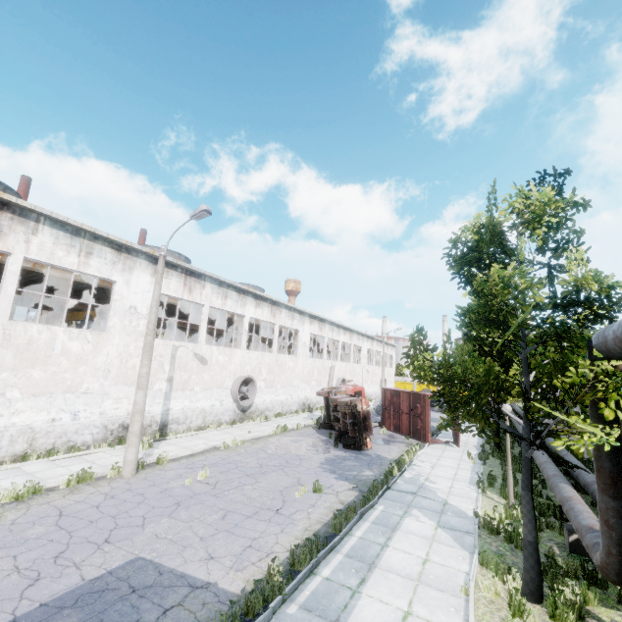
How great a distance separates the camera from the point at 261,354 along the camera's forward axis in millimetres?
25710

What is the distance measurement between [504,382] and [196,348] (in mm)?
17459

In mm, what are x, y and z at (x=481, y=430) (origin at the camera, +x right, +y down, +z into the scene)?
(3688, 2593, 6791)

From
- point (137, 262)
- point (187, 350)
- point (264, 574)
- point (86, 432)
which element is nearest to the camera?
point (264, 574)

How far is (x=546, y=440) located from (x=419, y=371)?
15.8m

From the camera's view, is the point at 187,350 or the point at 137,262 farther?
the point at 187,350

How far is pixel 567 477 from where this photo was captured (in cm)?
1493

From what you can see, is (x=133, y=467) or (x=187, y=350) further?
(x=187, y=350)

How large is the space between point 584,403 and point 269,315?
22.9 meters

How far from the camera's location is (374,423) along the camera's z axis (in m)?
25.6

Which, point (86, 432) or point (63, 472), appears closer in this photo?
point (63, 472)

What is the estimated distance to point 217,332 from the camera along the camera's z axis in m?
42.0

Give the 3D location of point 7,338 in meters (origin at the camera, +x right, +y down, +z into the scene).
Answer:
(-11.71, 1.09, 12.14)

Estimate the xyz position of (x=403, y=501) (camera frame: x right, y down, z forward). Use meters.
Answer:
(3.20, 6.61, 10.83)

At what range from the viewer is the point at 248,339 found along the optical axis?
2048 inches

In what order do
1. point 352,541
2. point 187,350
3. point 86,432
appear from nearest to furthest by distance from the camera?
point 352,541, point 86,432, point 187,350

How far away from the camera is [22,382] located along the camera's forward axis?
12.5m

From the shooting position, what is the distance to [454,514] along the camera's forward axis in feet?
33.0

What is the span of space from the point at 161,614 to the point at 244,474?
23.9 feet

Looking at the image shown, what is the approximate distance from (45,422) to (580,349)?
60.2 ft

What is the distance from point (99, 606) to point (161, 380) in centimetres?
1324

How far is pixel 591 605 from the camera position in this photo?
621 cm

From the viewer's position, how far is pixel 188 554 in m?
7.11
